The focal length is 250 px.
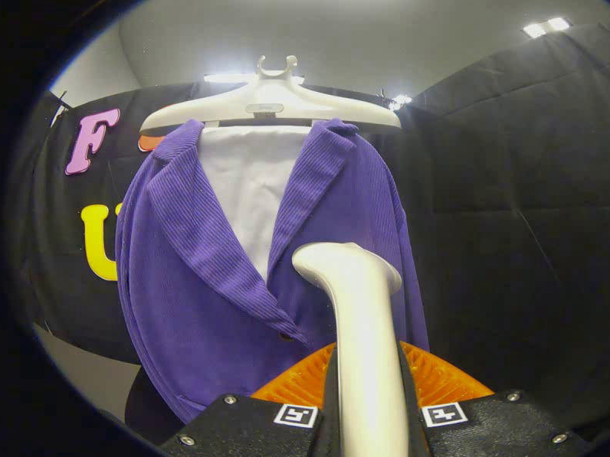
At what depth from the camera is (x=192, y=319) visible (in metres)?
0.236

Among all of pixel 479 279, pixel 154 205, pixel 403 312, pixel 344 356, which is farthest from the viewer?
pixel 479 279

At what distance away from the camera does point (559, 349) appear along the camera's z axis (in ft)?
0.873

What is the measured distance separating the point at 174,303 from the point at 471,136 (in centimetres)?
81.3

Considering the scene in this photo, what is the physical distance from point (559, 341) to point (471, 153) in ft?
2.079

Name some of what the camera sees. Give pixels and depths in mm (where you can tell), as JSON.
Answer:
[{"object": "white panel", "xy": [248, 180], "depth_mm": 273}, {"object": "white hanger", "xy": [271, 103]}, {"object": "garment steamer", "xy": [363, 348], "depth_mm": 101}, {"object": "purple corduroy jacket", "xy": [195, 287], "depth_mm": 240}, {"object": "black booth wall", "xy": [562, 180], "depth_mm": 309}]

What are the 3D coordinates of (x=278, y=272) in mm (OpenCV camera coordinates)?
(-28, 50, 247)

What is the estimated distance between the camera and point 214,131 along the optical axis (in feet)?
0.902

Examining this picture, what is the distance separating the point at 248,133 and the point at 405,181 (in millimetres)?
741

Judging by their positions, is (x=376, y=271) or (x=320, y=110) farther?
(x=320, y=110)

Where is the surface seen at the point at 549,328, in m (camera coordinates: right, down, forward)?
(0.521, 0.265, 0.312)

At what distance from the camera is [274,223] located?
260mm

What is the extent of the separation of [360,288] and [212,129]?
0.272 meters

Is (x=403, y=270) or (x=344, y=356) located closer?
(x=344, y=356)

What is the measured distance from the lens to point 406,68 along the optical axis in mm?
2084

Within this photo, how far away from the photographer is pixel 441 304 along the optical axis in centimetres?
66.6

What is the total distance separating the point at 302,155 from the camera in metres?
0.261

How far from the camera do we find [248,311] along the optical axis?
217 millimetres
